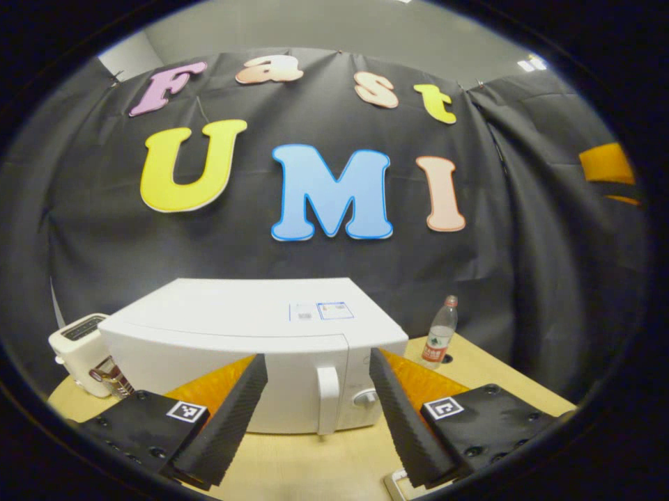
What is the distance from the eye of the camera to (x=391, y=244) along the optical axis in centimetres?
67.8

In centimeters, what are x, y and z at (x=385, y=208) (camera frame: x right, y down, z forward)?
(16.1, -14.9, 67.3)

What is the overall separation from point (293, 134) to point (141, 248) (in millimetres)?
597

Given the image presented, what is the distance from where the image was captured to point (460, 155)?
74.1 cm

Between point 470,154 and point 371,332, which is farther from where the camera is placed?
point 470,154

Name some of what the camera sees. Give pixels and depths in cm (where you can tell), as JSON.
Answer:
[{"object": "upright handle", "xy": [327, 399]}, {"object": "toaster", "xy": [79, 351]}, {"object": "microwave oven", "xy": [258, 347], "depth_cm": 20.5}]

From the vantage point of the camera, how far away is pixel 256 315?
28.3cm

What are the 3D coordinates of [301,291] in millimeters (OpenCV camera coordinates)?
(-60, 86, 395)

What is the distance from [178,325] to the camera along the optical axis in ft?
0.72

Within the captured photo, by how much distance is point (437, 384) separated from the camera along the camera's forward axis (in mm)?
89

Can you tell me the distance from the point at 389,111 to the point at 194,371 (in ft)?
3.23

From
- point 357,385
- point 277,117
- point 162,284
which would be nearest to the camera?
point 357,385

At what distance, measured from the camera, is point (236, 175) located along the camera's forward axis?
1.819 feet

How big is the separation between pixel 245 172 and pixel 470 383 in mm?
879

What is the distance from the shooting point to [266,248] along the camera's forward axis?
0.59 m

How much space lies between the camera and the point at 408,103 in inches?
27.41

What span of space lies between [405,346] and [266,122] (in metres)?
0.73

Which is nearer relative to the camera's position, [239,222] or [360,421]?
[360,421]
